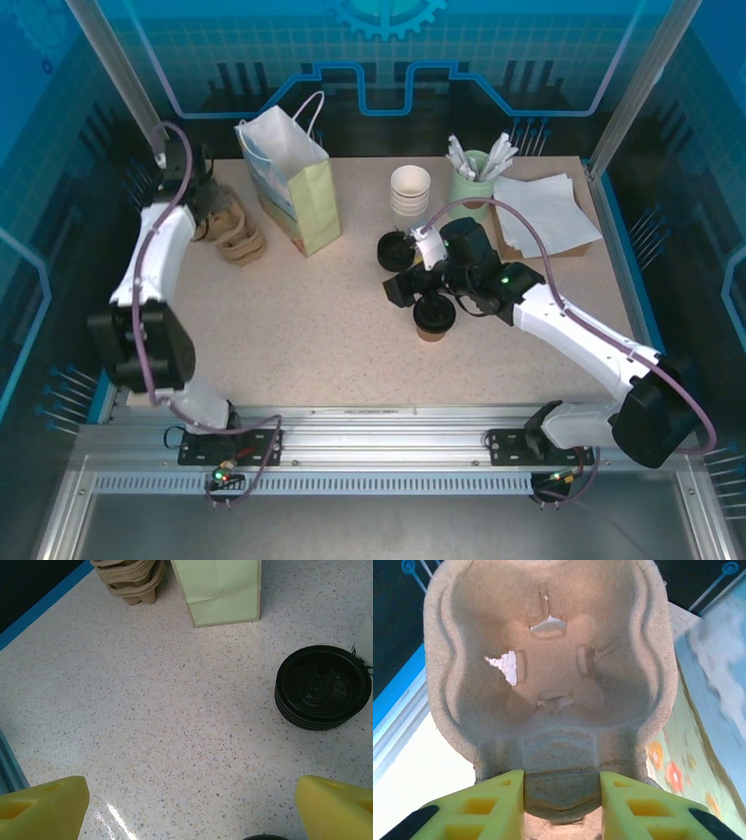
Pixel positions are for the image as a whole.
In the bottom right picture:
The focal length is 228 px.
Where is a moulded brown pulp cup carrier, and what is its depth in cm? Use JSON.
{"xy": [548, 677], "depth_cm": 14.3}
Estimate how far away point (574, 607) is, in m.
0.128
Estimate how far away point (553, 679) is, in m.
0.143
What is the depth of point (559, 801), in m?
0.090
